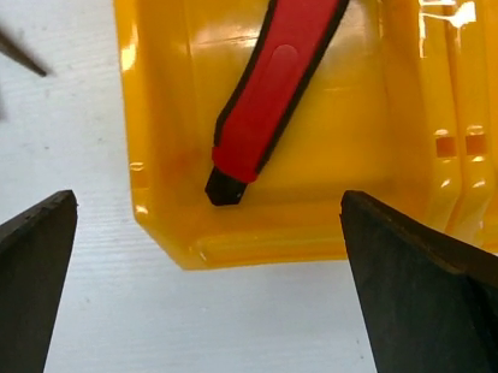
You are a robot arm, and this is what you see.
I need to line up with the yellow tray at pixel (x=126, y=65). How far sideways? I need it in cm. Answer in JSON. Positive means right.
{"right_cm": -3.0}
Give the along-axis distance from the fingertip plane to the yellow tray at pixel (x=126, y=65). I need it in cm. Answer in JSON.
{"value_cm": 5.8}
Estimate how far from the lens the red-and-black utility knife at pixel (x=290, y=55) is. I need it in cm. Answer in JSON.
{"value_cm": 22.5}
